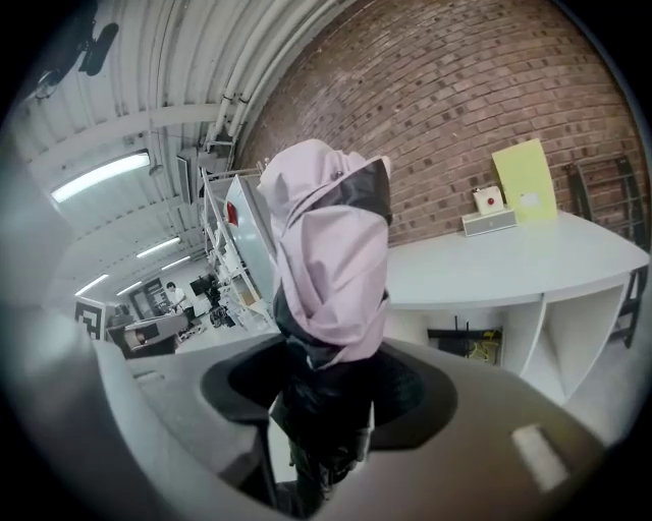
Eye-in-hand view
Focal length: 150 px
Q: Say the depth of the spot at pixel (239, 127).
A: approximately 121.6 cm
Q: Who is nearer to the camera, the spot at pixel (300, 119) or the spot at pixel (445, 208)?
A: the spot at pixel (445, 208)
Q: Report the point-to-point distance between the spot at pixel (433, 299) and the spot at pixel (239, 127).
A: approximately 212.1 cm
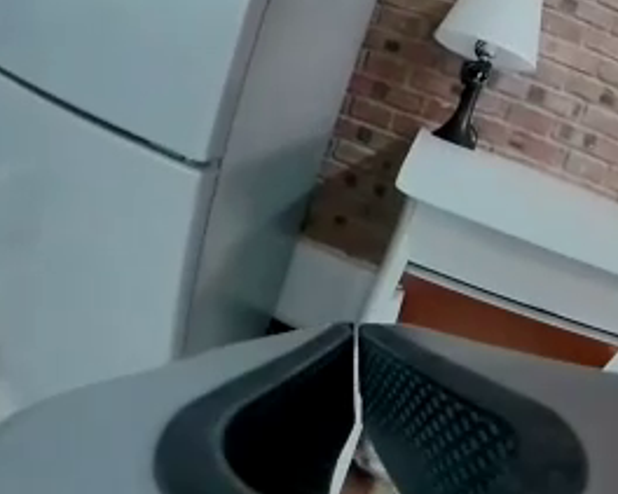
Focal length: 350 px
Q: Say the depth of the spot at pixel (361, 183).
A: approximately 87.9 cm
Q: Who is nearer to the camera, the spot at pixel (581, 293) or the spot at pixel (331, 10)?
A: the spot at pixel (581, 293)
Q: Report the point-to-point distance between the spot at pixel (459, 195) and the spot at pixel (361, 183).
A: approximately 61.1 cm
